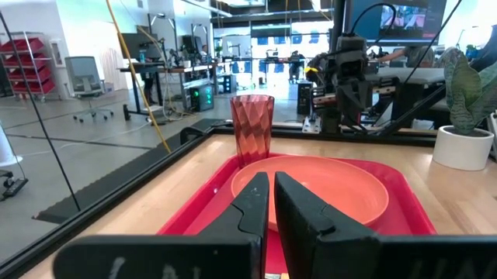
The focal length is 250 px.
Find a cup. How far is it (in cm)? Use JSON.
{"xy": [252, 107], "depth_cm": 48.3}
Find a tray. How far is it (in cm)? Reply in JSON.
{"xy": [404, 220], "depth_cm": 37.1}
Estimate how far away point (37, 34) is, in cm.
477.5
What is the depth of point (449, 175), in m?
0.508
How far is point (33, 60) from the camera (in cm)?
494.5
